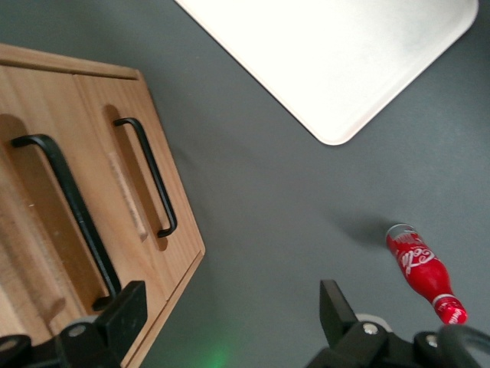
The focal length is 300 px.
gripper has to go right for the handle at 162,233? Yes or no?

No

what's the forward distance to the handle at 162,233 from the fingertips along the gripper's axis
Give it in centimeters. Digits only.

25.3

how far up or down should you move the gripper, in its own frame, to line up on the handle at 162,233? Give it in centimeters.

down 4.9

